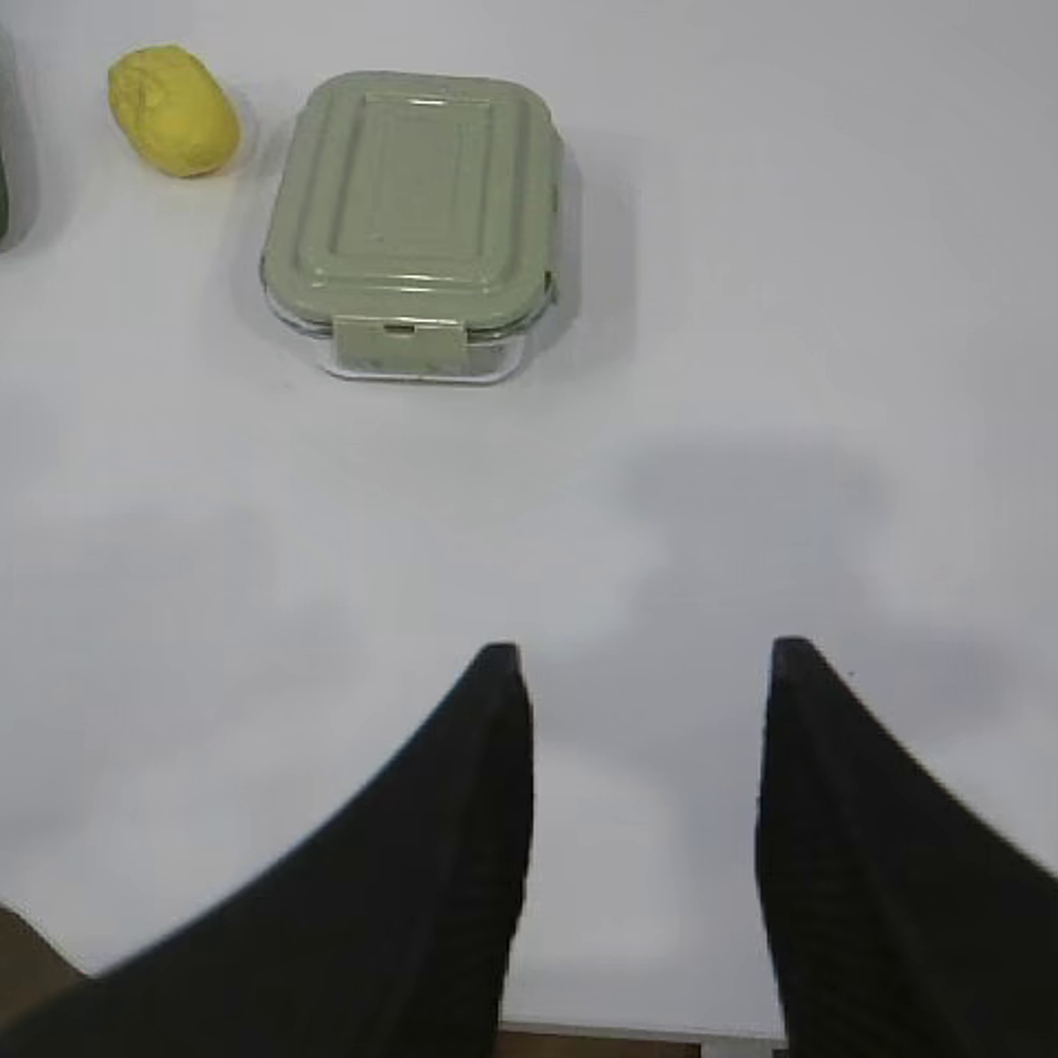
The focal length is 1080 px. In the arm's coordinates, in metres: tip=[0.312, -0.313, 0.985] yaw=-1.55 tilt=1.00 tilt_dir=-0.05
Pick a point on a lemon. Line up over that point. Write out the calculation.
Lemon: pixel (175, 113)
Where the gripper would land: (552, 1004)
Offset right in the image: about -0.169 m
Offset up in the image: about 0.341 m
Image right, in the arm's axes = (cos(yaw), sin(yaw)) = (cos(-1.55), sin(-1.55)) = (0.021, -1.000)
Image up, in the arm's axes = (-sin(yaw), cos(yaw)) = (1.000, 0.021)
Move = offset right * image right + offset up * image up = -0.169 * (0.021, -1.000) + 0.341 * (1.000, 0.021) = (0.337, 0.176) m
Target = tip + move = (0.312, -0.313) + (0.337, 0.176) = (0.649, -0.137) m
Length of the move = sqrt(0.337^2 + 0.176^2) = 0.380 m
Lined up to begin with (within 0.02 m)? 0.380 >= 0.02, so no
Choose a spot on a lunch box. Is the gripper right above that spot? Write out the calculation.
Lunch box: pixel (411, 217)
Where the gripper would land: (552, 1004)
Offset right in the image: about -0.063 m
Offset up in the image: about 0.261 m
Image right, in the arm's axes = (cos(yaw), sin(yaw)) = (cos(-1.55), sin(-1.55)) = (0.021, -1.000)
Image up, in the arm's axes = (-sin(yaw), cos(yaw)) = (1.000, 0.021)
Move = offset right * image right + offset up * image up = -0.063 * (0.021, -1.000) + 0.261 * (1.000, 0.021) = (0.260, 0.068) m
Target = tip + move = (0.312, -0.313) + (0.260, 0.068) = (0.572, -0.245) m
Length of the move = sqrt(0.260^2 + 0.068^2) = 0.269 m
Lined up (within 0.02 m)? 0.269 >= 0.02, so no
